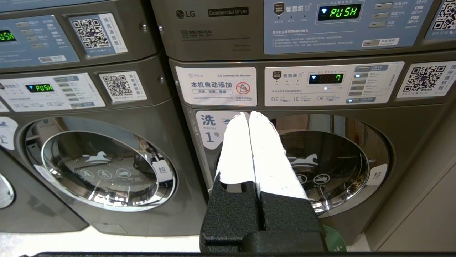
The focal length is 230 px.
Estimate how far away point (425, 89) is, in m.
0.50
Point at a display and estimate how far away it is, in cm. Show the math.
Pixel: (336, 11)
Edge pixels: (318, 13), (360, 10)
Size in the image = sqrt((360 - 318)^2 + (13 - 10)^2) = 42 px
Actual size: about 7.0 cm
Depth = focal length * actual size / size in the image = 230 * 7.0 / 42 = 38.3 cm
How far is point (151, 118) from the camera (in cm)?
66.3
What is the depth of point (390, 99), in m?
0.52
